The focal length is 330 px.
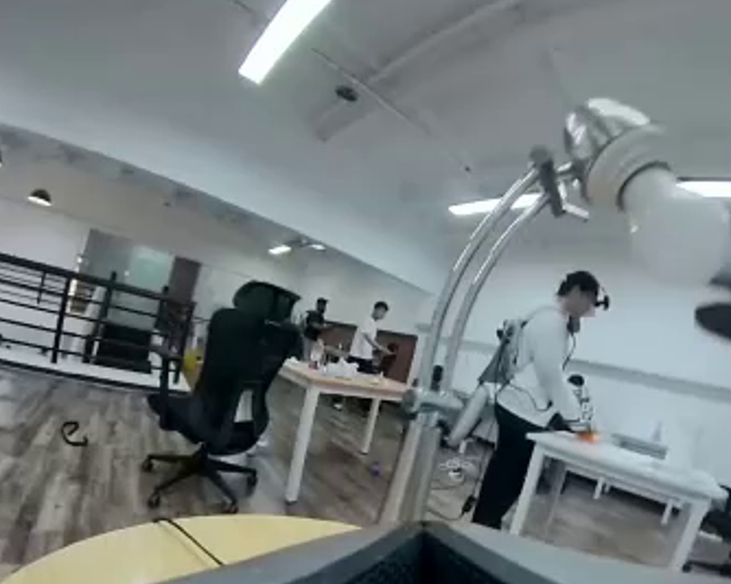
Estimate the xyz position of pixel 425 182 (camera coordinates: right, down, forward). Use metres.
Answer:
(0.816, -1.567, 4.635)

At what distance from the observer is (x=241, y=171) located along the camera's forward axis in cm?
380.3

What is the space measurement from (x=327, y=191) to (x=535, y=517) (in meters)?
4.357

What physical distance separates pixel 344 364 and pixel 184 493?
49.93 inches

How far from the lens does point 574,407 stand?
144.8cm

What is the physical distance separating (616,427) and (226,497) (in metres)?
3.960

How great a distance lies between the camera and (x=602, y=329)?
343.2cm

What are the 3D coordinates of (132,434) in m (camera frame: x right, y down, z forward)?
(-1.691, 0.920, 2.013)

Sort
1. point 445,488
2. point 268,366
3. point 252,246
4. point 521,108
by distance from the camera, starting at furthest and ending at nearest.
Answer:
point 252,246 → point 521,108 → point 445,488 → point 268,366

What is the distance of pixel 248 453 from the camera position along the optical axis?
227.1 centimetres

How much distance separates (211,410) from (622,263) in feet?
14.890

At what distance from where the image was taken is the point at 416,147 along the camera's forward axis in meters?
4.016

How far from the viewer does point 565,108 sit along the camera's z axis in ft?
8.573

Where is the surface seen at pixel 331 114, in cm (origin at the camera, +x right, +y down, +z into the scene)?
(-43.0, -207.6, 380.8)

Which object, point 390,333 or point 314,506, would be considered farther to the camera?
point 390,333

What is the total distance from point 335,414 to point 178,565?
13.751 ft

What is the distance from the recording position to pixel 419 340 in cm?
576.8

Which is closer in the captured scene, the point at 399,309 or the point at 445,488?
the point at 445,488

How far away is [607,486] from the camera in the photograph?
9.307 ft

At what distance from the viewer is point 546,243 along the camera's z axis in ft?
14.492

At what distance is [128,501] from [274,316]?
1.175 m

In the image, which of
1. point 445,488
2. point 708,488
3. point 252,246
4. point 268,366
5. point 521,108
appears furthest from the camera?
point 252,246

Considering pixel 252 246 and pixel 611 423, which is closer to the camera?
pixel 611 423
